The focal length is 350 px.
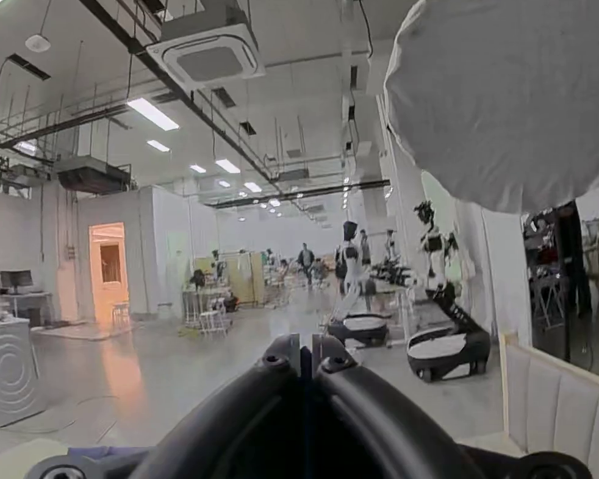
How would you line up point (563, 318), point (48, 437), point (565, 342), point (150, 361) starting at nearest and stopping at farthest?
point (48, 437) → point (565, 342) → point (563, 318) → point (150, 361)

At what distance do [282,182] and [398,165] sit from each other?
9.911 ft

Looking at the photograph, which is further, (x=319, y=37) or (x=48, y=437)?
(x=319, y=37)

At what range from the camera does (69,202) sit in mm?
7066

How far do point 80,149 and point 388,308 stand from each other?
23.584 feet

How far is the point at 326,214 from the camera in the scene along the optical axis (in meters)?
7.88

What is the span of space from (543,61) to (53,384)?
4.75 metres

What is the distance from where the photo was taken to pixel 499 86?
2.614ft

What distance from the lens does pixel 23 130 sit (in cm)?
618.8

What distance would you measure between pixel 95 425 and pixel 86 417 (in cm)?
21.4

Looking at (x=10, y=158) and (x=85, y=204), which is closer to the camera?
(x=10, y=158)

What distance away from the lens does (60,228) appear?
6661 mm

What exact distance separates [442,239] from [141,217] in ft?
21.37

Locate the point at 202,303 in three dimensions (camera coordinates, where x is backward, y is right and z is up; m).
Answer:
(-6.522, -1.863, -1.263)

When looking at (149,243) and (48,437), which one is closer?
(48,437)

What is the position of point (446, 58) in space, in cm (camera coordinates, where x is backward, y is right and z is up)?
(-81.2, 41.2, 49.1)

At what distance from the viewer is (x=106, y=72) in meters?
5.63

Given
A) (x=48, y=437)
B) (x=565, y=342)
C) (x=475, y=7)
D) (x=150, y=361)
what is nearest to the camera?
(x=475, y=7)

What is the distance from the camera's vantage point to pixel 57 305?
633.7cm

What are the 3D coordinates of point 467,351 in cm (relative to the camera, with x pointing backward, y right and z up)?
(-253.6, 134.7, -95.0)

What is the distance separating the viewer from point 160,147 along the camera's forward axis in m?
7.55

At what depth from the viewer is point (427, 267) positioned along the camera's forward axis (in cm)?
283.6

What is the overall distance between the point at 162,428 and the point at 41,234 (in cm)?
647.3
